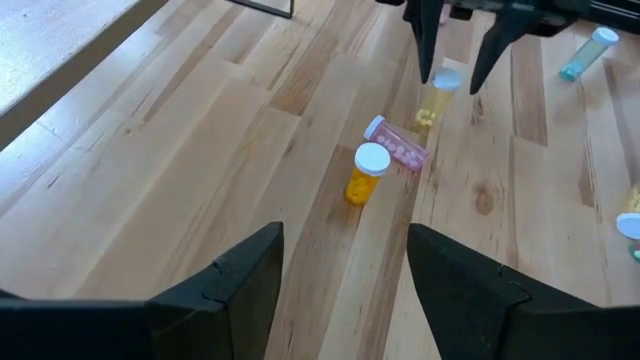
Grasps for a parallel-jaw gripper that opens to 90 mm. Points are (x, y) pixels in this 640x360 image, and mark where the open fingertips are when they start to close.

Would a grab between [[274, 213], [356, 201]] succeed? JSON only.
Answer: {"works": false, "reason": "finger_hits_object"}

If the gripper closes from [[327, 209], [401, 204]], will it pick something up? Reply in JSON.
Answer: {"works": false, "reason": "slips"}

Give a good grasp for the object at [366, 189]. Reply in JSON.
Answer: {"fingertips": [[337, 166], [391, 188]]}

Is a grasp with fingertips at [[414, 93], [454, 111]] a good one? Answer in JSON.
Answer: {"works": true}

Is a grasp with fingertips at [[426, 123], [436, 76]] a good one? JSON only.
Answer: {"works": true}

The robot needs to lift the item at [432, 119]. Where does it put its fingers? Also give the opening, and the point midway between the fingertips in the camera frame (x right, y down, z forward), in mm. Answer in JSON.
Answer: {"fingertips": [[414, 90], [456, 110]], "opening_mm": 47, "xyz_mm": [117, -85, 334]}

